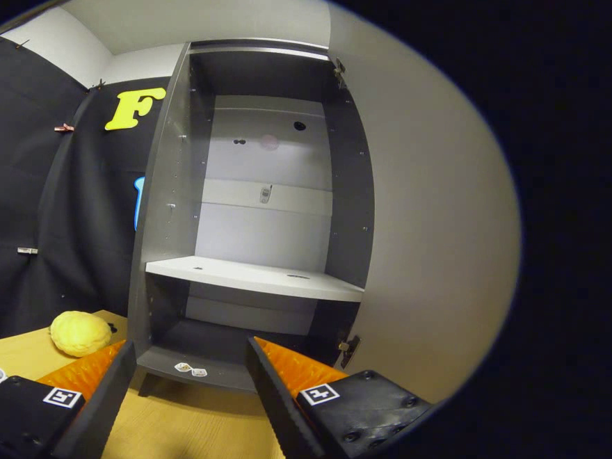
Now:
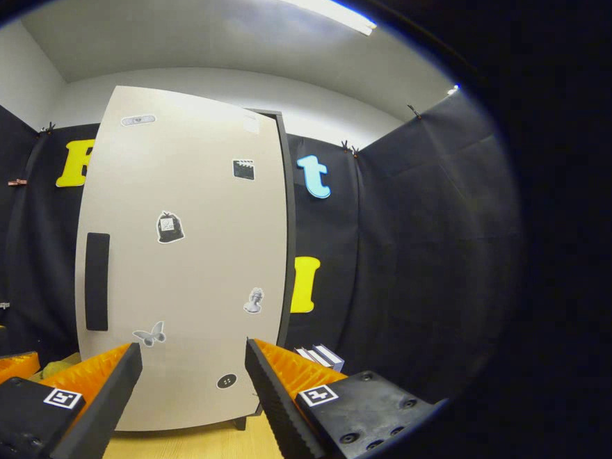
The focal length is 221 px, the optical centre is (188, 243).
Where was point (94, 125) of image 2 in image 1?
[146, 79]
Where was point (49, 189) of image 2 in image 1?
[97, 133]
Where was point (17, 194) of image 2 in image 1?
[63, 139]
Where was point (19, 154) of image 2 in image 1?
[67, 103]
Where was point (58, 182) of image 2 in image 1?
[108, 126]
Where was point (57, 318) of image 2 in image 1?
[88, 269]
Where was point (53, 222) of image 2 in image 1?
[100, 163]
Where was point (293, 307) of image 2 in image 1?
hidden
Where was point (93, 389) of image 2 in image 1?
on the gripper
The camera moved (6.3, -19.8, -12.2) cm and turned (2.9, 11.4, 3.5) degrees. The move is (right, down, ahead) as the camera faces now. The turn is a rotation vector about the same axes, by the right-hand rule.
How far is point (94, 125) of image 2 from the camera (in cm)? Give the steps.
In image 1: (146, 79)
Lens distortion: too large to triangulate
Depth ≈ 89.9 cm
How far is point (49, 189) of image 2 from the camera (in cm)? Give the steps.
In image 1: (97, 133)
Lens distortion: too large to triangulate
Depth ≈ 85.6 cm
